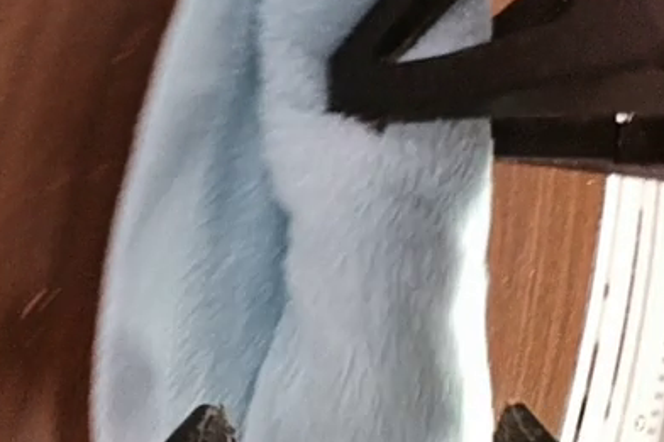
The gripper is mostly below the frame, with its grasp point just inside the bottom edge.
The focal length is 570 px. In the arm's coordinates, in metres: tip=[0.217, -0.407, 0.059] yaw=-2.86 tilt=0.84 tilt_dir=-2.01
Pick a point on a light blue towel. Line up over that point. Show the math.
Light blue towel: at (297, 280)
Where the gripper would land: (299, 407)
Error right in the picture ~ 0.003 m
Error up in the picture ~ 0.027 m
Picture right, in the arm's axes = (cos(yaw), sin(yaw)) = (cos(-2.86), sin(-2.86)) = (-0.961, -0.278)
Picture up, in the arm's axes = (-sin(yaw), cos(yaw)) = (0.278, -0.961)
Move = error right * picture right + error up * picture up = 0.003 * (-0.961, -0.278) + 0.027 * (0.278, -0.961) = (0.005, -0.027) m
New position = tip + move = (0.217, -0.407) + (0.005, -0.027) = (0.222, -0.434) m
Distance to move = sqrt(0.005**2 + (-0.027)**2) = 0.027 m
Lined up to begin with (within 0.02 m)? 0.027 >= 0.02, so no
